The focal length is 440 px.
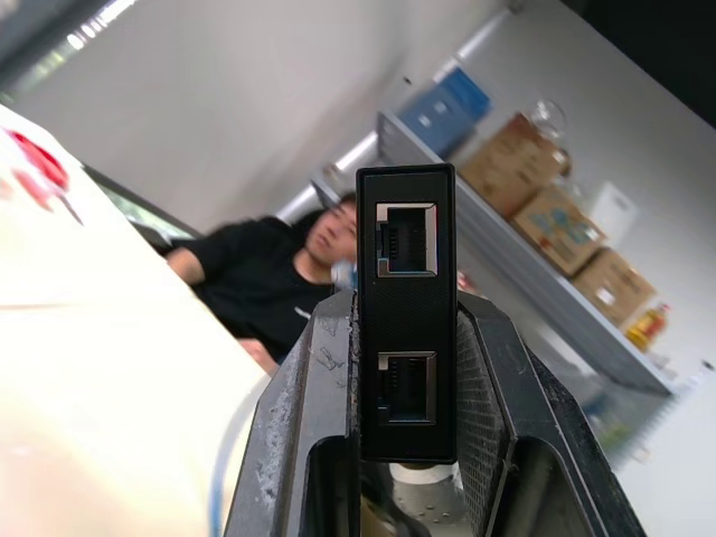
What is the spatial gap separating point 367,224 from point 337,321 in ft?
0.067

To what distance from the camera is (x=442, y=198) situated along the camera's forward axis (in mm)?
85

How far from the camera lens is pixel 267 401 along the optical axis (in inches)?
2.60

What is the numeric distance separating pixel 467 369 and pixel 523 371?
0.48 inches

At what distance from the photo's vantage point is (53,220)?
45.4 cm

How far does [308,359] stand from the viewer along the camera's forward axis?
7.0 cm

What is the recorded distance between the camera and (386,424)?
8.2 centimetres

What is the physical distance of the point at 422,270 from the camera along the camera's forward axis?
0.085 metres

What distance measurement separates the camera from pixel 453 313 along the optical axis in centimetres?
8.3

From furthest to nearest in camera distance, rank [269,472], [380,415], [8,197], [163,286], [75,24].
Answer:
[75,24] > [163,286] > [8,197] > [380,415] > [269,472]

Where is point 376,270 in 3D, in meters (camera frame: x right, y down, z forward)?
(0.004, 0.000, 0.085)

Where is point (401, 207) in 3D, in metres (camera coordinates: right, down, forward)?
(0.009, -0.012, 0.086)

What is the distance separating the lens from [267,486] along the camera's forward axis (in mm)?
55

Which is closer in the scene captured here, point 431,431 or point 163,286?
point 431,431

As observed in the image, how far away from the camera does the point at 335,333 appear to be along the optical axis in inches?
2.97

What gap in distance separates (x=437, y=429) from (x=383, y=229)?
0.130 feet

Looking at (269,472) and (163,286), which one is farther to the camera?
(163,286)

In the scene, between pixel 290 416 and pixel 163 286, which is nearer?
pixel 290 416

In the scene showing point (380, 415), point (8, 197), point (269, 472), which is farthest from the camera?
point (8, 197)

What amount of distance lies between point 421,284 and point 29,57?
111.1cm

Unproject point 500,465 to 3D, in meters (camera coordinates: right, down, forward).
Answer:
(0.020, 0.028, 0.062)

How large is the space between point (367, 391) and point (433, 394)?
13mm
